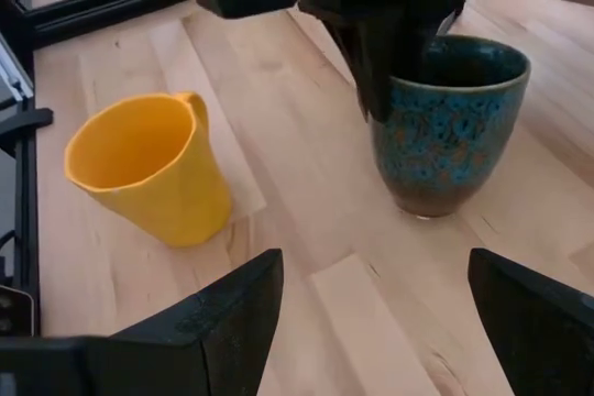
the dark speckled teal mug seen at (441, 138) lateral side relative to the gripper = right
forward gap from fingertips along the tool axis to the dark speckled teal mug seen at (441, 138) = 0.115 metres
